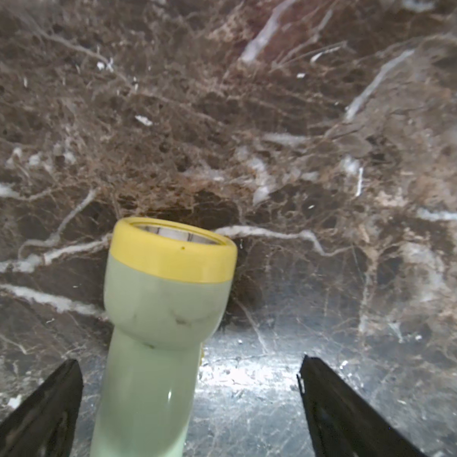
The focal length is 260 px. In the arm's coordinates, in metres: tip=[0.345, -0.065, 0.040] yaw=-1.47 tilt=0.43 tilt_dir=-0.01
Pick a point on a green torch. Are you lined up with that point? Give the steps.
Green torch: at (161, 317)
Where the gripper would land: (191, 372)
Offset right in the picture ≈ -0.010 m
Offset up in the picture ≈ 0.025 m
Picture right, in the arm's axes = (cos(yaw), sin(yaw)) = (cos(-1.47), sin(-1.47)) = (0.101, -0.995)
Picture up, in the arm's axes = (-sin(yaw), cos(yaw)) = (0.995, 0.101)
Move = offset right · picture right + offset up · picture up = -0.010 · (0.101, -0.995) + 0.025 · (0.995, 0.101) = (0.024, 0.012) m
Goal = tip + move = (0.345, -0.065) + (0.024, 0.012) = (0.369, -0.053) m
Length of the move = √(0.024² + 0.012²) = 0.027 m
Lined up (within 0.02 m)? 0.027 ≥ 0.02, so no
